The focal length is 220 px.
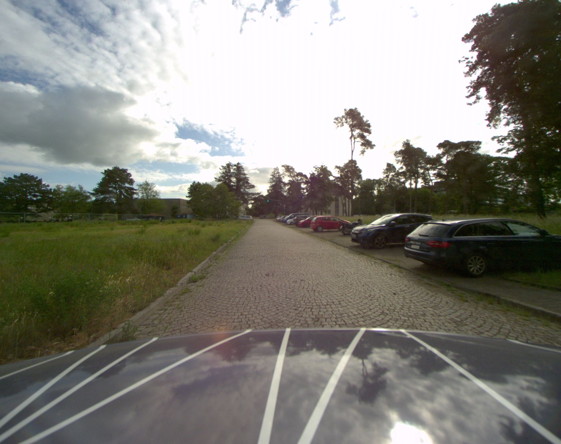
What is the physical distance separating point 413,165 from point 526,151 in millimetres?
38912

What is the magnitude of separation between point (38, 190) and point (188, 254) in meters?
104

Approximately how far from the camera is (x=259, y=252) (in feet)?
33.0

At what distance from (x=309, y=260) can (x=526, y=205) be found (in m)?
24.1

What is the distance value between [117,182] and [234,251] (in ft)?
273

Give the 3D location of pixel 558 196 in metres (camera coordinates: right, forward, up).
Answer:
(29.77, 22.52, 2.71)

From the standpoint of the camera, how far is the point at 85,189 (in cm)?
7915

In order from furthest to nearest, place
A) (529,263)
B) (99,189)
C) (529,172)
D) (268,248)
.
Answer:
(99,189) > (529,172) > (268,248) > (529,263)

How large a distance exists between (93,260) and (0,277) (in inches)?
70.5

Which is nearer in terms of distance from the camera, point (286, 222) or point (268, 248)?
point (268, 248)

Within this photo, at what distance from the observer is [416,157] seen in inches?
2130

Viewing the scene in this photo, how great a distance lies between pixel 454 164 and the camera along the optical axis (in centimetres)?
4998

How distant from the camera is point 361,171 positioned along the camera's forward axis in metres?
65.2

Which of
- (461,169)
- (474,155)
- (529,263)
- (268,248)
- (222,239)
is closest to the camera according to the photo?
(529,263)

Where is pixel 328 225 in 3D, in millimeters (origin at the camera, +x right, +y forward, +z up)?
(4455, 20187, -282)

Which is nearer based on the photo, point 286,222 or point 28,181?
point 286,222

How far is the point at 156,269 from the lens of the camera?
6631 millimetres

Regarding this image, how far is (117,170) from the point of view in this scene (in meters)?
75.9

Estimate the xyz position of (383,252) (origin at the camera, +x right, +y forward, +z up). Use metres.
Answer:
(4.58, 9.70, -1.36)

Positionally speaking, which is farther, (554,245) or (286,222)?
(286,222)

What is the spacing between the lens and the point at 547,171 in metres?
18.1

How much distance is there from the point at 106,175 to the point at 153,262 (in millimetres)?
89973

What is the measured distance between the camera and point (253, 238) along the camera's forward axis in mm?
16814
